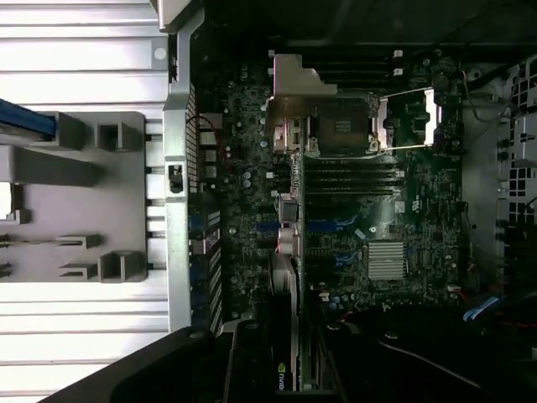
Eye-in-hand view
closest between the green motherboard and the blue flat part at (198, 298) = the blue flat part
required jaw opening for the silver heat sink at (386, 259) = 0.044 m
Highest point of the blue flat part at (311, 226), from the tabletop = 0.016 m
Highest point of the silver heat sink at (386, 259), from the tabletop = 0.017 m
